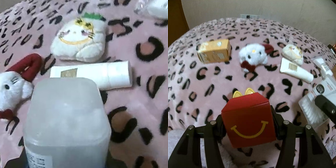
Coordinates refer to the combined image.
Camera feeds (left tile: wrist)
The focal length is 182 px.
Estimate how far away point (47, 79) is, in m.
0.112
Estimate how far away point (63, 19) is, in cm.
31.2
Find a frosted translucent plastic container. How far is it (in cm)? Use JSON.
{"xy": [67, 143], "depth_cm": 7.6}
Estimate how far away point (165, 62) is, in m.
0.172
